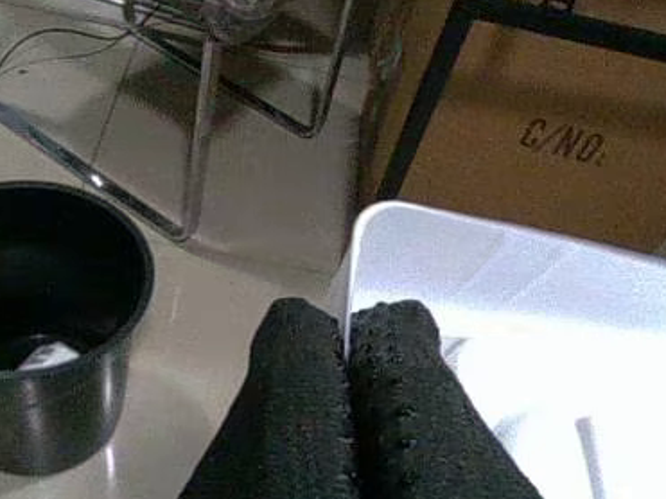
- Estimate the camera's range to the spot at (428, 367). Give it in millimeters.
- 76 mm
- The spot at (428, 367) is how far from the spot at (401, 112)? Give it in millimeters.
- 920 mm
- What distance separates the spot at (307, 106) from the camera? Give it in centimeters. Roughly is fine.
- 127 cm
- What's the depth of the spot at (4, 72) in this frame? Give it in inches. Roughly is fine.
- 45 in
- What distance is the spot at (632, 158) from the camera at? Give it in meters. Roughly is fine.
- 1.00 m
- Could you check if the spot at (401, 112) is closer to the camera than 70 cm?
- nope
